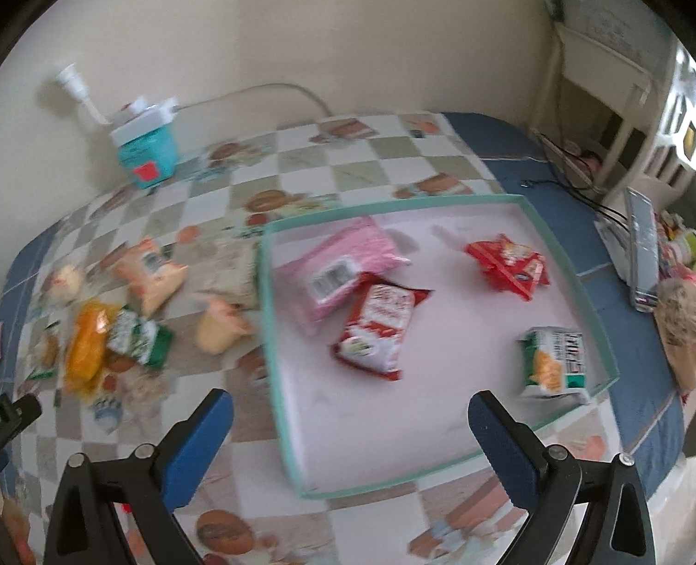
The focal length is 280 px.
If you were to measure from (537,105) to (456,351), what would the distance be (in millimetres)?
584

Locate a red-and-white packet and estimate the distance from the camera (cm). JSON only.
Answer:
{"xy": [378, 327], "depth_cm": 20.1}

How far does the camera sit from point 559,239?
0.29m

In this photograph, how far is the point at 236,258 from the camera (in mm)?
253

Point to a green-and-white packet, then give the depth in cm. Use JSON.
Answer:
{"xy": [554, 364], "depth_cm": 17.7}

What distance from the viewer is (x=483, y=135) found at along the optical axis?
416mm

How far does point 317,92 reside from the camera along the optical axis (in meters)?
0.40

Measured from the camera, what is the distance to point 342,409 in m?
0.20

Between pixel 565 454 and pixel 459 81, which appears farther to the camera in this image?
pixel 459 81

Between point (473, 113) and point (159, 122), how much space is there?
569 millimetres

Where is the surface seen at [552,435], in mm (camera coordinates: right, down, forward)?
(178, 127, 171)

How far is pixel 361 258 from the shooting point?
0.731 ft

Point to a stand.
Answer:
(641,251)

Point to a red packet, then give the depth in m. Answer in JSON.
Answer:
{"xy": [510, 264], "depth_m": 0.215}

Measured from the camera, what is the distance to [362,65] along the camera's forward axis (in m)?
0.38

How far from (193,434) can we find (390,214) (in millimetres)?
257

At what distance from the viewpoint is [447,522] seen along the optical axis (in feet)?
0.46

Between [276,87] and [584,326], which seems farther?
[276,87]

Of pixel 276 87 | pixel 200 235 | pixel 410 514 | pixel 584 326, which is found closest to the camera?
pixel 410 514

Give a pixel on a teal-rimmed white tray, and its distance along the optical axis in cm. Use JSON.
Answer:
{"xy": [443, 413], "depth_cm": 18.9}

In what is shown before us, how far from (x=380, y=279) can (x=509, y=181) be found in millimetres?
282

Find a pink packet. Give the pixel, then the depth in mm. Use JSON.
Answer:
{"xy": [339, 264], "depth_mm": 219}

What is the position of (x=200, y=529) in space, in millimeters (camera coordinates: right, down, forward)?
(-120, 192, 137)
